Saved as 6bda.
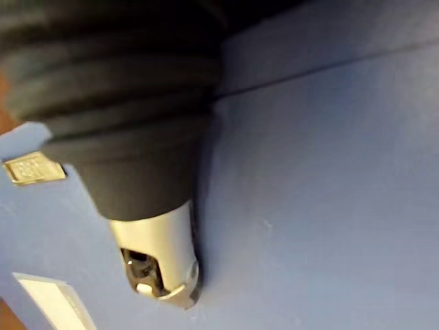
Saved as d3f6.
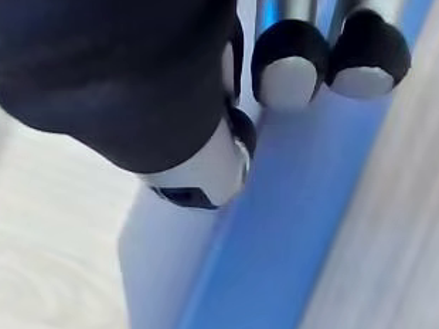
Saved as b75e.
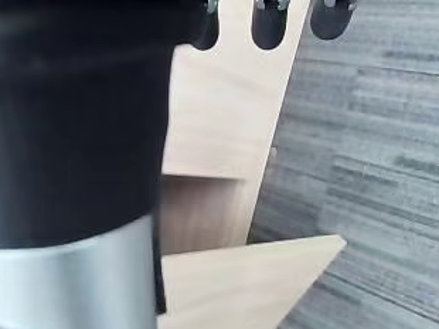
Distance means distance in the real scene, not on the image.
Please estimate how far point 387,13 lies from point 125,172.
24.8 inches
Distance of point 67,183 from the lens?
2.3 inches
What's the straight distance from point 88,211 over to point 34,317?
0.7 inches
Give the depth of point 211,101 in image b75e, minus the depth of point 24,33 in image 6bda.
18.5 inches
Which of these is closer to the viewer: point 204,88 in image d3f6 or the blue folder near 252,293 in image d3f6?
point 204,88 in image d3f6
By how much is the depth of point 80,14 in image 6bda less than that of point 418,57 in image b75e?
19.8 inches
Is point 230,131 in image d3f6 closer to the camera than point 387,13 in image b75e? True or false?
true
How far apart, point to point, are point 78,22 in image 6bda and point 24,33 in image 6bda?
0.9 inches
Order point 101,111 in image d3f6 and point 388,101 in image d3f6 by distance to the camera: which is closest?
point 101,111 in image d3f6
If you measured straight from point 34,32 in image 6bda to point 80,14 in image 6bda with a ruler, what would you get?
0.9 inches
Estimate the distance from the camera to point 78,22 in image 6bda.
2.9 inches
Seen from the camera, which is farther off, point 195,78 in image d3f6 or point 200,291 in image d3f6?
point 200,291 in image d3f6
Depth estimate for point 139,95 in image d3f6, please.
2.6 inches
